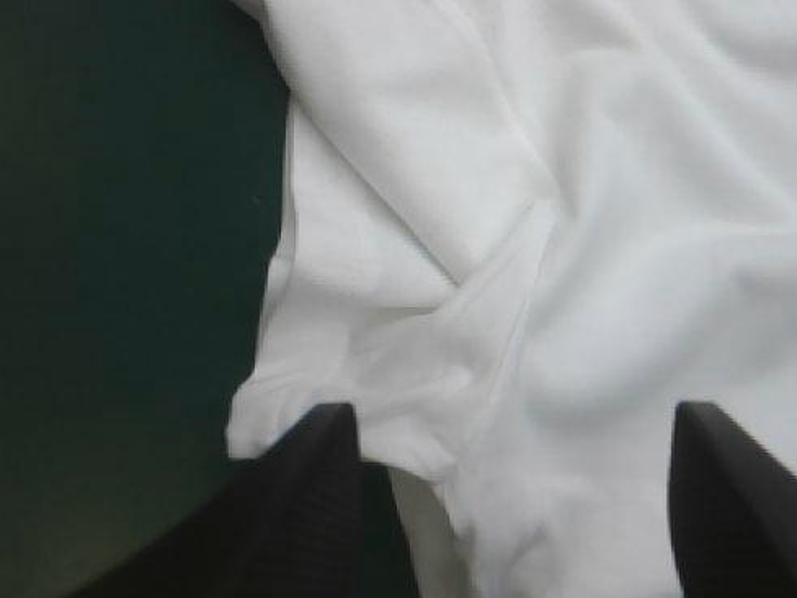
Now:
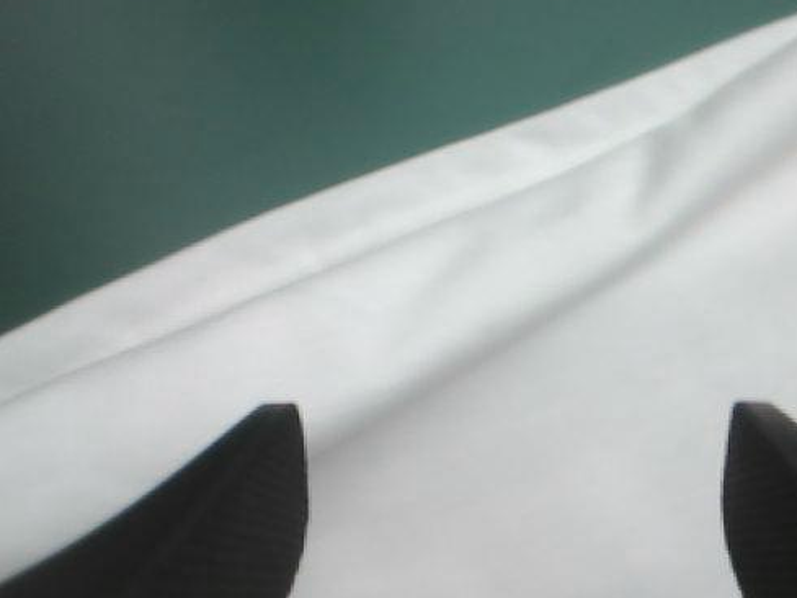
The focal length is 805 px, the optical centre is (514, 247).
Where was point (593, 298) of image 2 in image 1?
out of view
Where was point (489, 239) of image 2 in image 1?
out of view
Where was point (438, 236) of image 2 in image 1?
out of view
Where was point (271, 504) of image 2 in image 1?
on the gripper
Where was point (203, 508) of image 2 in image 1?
on the gripper
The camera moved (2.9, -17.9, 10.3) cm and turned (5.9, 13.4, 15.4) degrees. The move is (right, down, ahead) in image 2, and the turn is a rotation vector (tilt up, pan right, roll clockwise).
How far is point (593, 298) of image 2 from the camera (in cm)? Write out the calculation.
Same point in image 1: out of view, so can't triangulate
Estimated depth ≈ 22.8 cm
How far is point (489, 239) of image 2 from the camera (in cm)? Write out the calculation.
Same point in image 1: out of view, so can't triangulate
Estimated depth ≈ 22.9 cm
